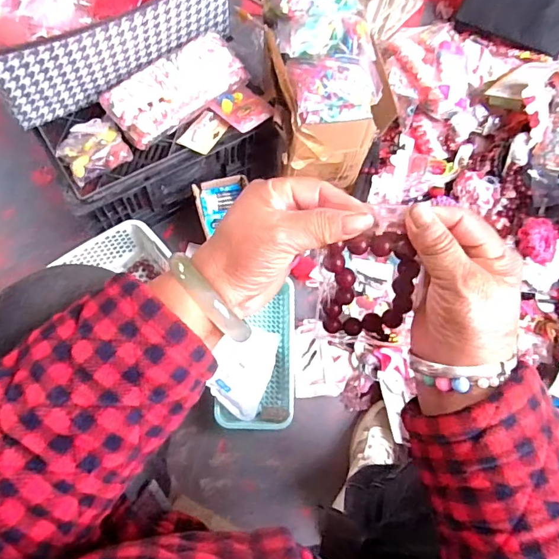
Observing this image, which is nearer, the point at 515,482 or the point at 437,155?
the point at 515,482

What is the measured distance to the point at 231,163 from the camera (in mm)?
839

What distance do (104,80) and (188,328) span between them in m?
0.61

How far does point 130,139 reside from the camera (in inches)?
28.34

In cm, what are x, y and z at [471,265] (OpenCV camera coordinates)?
(11.3, -0.9, 26.1)

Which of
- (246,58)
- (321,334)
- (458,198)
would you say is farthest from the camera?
(246,58)

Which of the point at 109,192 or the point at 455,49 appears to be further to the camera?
the point at 455,49

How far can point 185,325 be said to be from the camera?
10.37 inches

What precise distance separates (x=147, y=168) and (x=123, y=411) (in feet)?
1.83

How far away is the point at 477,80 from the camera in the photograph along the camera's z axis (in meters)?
1.01

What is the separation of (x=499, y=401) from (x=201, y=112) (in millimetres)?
676

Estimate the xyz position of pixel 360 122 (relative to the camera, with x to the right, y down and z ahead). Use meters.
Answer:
(0.134, -0.261, 0.715)

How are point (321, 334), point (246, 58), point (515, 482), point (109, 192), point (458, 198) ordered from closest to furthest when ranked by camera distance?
1. point (515, 482)
2. point (109, 192)
3. point (321, 334)
4. point (458, 198)
5. point (246, 58)

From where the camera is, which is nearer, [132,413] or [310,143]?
[132,413]

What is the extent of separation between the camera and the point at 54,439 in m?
0.25

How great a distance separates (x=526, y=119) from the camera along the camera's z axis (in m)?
0.95

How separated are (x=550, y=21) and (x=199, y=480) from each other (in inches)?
50.83

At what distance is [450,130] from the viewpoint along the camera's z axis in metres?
1.01

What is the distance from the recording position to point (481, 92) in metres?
1.02

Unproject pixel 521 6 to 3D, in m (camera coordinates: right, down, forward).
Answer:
(0.614, -0.694, 1.082)

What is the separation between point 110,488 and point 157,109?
22.73 inches

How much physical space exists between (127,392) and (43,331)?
2.53 inches

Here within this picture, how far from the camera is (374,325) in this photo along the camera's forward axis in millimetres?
328
